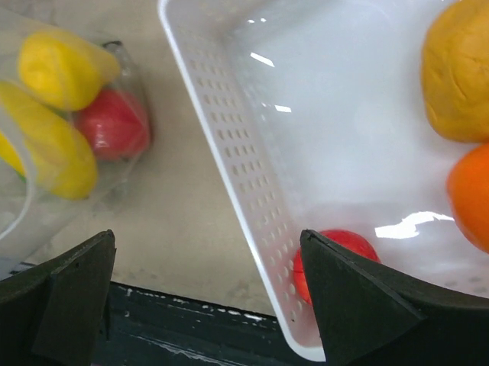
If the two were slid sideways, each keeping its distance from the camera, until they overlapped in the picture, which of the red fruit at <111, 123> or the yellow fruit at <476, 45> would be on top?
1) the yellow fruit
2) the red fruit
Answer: 1) the yellow fruit
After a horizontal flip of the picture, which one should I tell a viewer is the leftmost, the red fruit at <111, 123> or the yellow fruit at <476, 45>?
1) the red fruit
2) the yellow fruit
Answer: 2) the yellow fruit
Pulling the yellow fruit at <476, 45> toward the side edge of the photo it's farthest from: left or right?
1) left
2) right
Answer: 1) left
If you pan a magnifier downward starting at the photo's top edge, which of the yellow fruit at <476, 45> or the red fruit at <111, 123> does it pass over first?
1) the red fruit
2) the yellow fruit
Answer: 2) the yellow fruit
